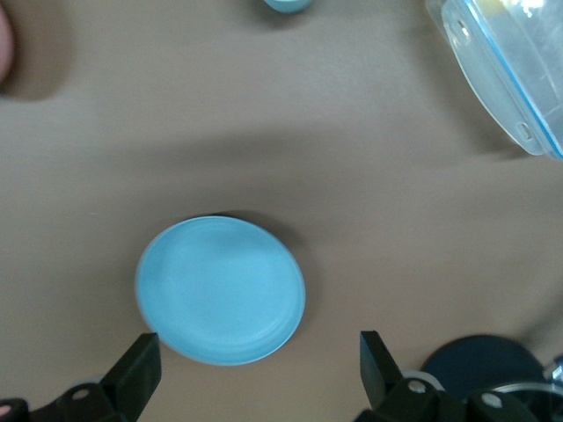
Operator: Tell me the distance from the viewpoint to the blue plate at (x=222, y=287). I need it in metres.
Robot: 0.424 m
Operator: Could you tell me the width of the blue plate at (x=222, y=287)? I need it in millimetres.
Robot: 206 mm
